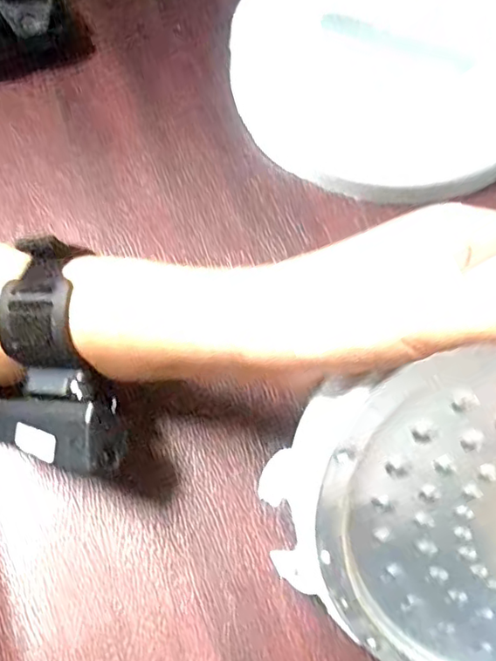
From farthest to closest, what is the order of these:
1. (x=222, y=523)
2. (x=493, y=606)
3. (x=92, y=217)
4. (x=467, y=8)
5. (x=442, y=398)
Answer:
(x=467, y=8) > (x=92, y=217) > (x=222, y=523) > (x=493, y=606) > (x=442, y=398)

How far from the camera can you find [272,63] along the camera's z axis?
1.330 ft

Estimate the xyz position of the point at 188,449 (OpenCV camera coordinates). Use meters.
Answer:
(-0.032, 0.063, 0.316)

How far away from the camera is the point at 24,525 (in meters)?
0.29

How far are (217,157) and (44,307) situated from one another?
0.626 feet

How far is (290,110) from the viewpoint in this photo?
404mm

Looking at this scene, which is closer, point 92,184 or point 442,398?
point 442,398

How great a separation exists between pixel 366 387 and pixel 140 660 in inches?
6.67

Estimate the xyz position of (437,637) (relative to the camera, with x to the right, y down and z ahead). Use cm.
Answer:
(8.0, 13.2, 26.3)

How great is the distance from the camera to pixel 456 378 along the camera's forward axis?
0.23 m

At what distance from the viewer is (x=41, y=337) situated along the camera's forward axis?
246 mm

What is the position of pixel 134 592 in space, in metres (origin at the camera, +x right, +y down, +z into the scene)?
(-0.056, 0.129, 0.287)

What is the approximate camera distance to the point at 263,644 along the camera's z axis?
28.2 cm

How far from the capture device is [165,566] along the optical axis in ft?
0.96

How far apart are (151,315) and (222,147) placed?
0.20 meters

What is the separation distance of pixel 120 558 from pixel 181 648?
0.05m

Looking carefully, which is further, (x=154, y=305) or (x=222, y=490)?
(x=222, y=490)

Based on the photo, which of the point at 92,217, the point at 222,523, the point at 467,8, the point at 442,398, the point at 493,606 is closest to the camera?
the point at 442,398

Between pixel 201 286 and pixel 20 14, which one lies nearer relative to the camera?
pixel 201 286

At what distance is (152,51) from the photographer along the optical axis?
41.8 cm

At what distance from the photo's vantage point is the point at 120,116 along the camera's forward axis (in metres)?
0.40

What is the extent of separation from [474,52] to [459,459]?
296 mm

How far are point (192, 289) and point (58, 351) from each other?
6.7cm
